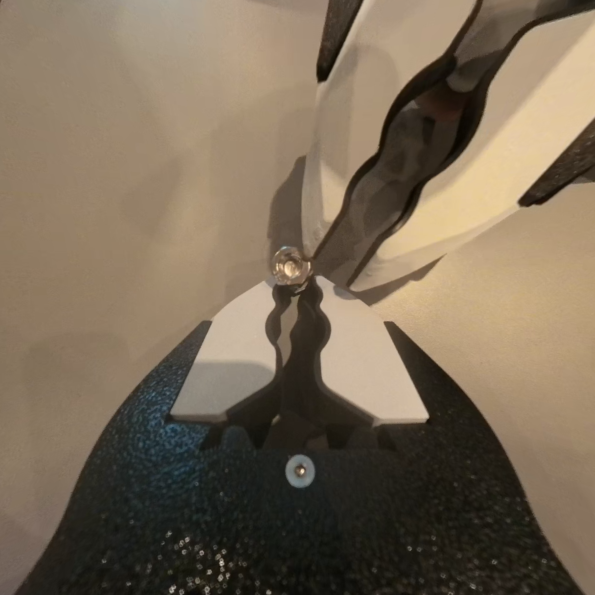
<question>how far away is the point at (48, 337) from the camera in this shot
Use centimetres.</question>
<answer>around 14.8 centimetres</answer>
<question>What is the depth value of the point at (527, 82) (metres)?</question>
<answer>around 0.064 metres</answer>
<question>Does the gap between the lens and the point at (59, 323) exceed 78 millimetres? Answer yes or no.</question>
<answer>yes</answer>
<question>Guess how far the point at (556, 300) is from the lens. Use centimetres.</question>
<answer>around 14.1 centimetres</answer>
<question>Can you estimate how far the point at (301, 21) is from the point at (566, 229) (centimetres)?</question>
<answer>around 22.2 centimetres</answer>
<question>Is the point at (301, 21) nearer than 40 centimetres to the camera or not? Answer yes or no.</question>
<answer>yes</answer>
